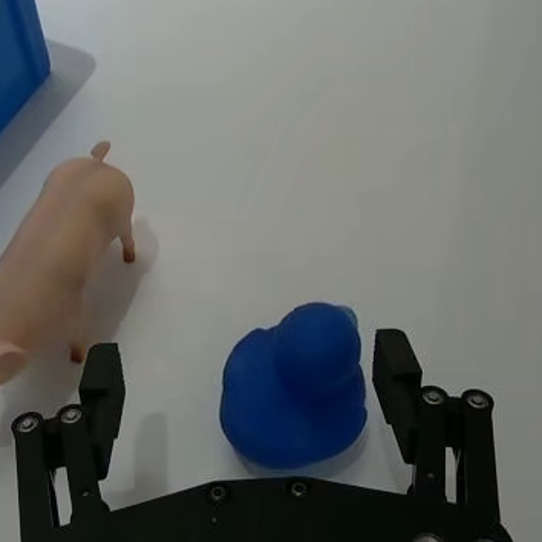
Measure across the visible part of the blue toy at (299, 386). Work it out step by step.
Actual size ≈ 4.3 cm
Edge pixels: (222, 395), (364, 379)
Apparent size = √((364 − 222)² + (395 − 379)²) = 143 px
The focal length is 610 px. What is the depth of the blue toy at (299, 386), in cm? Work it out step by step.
Distance from the camera = focal length × actual size / apparent size = 610 × 4.3 / 143 = 18.3 cm
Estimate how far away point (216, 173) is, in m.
0.27
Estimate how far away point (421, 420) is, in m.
0.14
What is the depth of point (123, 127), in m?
0.29
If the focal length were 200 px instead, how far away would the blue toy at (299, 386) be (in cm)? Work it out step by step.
Distance from the camera = focal length × actual size / apparent size = 200 × 4.3 / 143 = 6.0 cm
